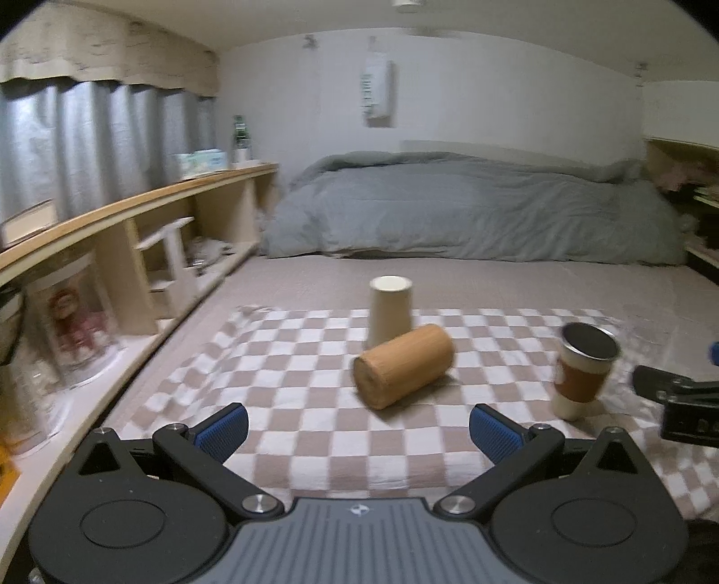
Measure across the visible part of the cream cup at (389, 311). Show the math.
True size ≈ 6.1 cm
Endpoints: (369, 311), (411, 313)
Size in the image = √((411 - 369)² + (313 - 311)²) = 42 px
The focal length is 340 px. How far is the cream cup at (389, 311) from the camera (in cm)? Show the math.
Depth = focal length · true size / size in the image = 340 · 6.1 / 42 = 49.4 cm
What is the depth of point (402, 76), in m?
1.17
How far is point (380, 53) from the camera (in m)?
1.05
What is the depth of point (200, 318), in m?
0.73
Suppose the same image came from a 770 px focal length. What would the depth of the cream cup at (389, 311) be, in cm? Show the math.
Depth = focal length · true size / size in the image = 770 · 6.1 / 42 = 111.8 cm
